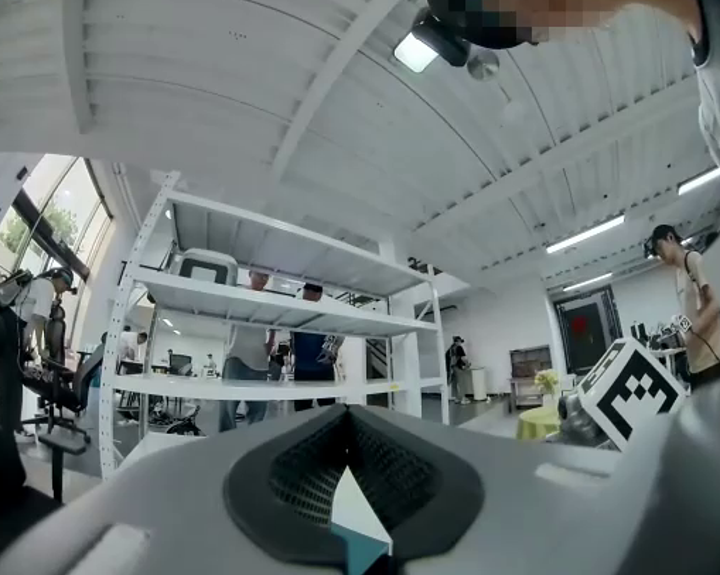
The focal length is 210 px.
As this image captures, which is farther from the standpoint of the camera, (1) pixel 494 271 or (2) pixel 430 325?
(1) pixel 494 271

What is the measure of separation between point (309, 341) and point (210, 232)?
106.9cm

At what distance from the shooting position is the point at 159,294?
76.3cm

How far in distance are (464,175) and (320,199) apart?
1.432 metres

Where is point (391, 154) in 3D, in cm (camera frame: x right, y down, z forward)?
(28.0, -116.3, 171.0)

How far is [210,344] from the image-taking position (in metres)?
5.638

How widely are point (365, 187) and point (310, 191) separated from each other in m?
0.548

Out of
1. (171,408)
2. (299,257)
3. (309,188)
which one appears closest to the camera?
(299,257)

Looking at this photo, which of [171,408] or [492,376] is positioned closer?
[171,408]

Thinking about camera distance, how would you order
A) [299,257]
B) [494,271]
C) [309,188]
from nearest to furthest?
[299,257], [309,188], [494,271]

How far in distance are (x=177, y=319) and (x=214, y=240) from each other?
630.2 cm

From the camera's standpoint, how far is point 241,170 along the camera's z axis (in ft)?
5.108

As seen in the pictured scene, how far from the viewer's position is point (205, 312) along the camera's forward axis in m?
1.112

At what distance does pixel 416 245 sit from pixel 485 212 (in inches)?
37.79

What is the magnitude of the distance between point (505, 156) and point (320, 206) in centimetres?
182.0

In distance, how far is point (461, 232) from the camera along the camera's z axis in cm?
278.0

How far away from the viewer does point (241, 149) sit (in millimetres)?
1467

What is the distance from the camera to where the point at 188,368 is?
101.36 inches

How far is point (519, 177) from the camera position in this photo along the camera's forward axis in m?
1.743

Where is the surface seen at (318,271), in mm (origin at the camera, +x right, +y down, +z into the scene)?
(-305, -119, 1566)

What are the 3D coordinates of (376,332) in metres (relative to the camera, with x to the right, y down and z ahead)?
(0.142, 0.371, 1.716)

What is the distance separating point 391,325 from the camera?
4.612 ft

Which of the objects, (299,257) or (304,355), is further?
(304,355)
